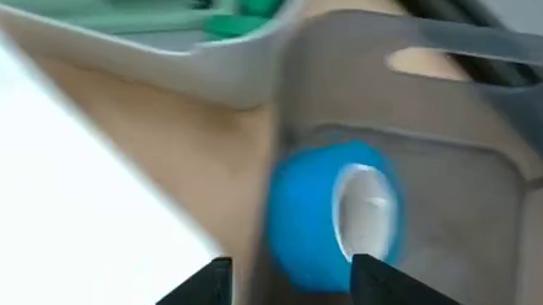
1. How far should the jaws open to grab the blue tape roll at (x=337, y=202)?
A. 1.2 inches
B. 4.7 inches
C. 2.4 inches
C. 2.4 inches
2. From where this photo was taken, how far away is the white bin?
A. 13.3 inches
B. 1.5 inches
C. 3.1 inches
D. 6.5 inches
D. 6.5 inches
